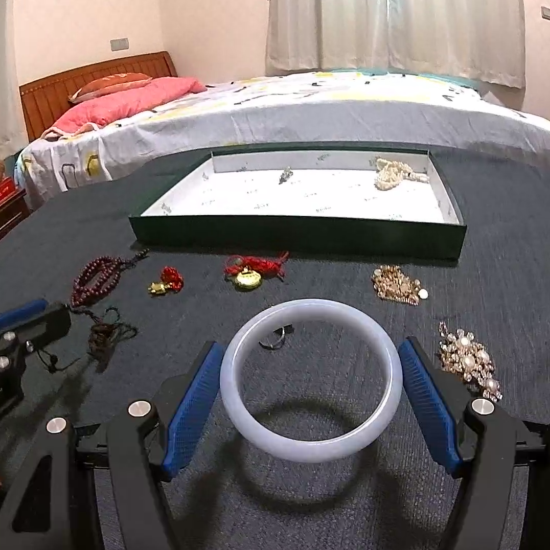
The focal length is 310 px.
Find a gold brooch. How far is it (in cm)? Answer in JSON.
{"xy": [396, 285], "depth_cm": 22.7}
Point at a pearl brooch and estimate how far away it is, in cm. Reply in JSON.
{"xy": [471, 363], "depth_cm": 15.3}
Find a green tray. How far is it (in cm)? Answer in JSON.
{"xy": [297, 232], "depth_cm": 26.6}
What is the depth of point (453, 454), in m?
0.060
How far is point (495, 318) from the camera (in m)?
0.197
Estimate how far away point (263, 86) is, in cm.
120.2
